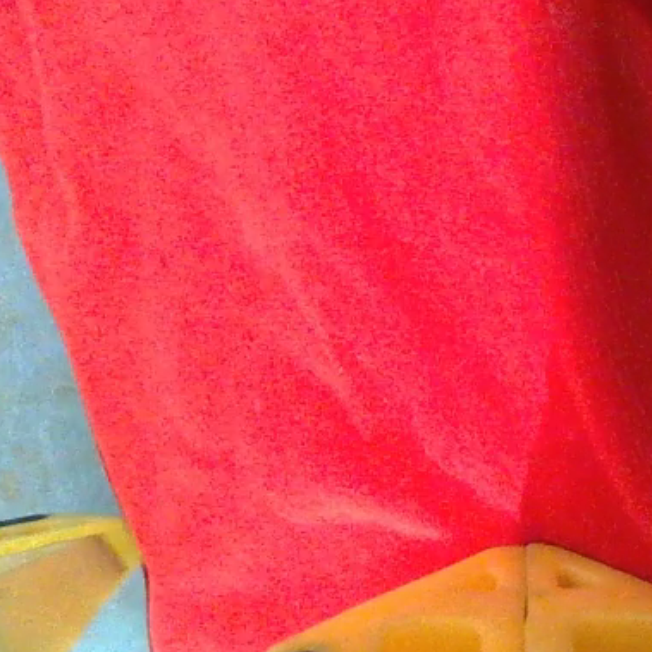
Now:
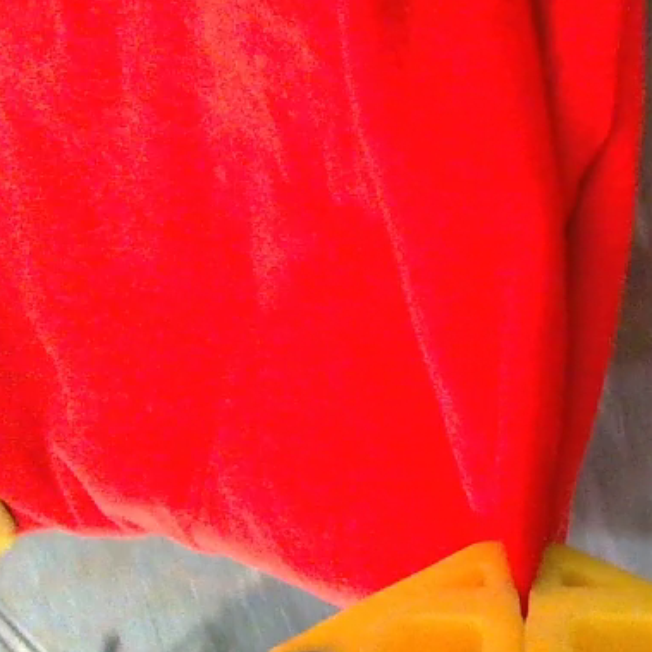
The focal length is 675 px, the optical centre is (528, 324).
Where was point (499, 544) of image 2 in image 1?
on the gripper
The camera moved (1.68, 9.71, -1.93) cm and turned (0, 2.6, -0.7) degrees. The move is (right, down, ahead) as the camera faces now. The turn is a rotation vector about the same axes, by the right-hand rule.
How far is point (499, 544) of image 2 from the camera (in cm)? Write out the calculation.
Same point in image 1: it moves with the camera, so can't triangulate
Depth by eye: about 8.8 cm
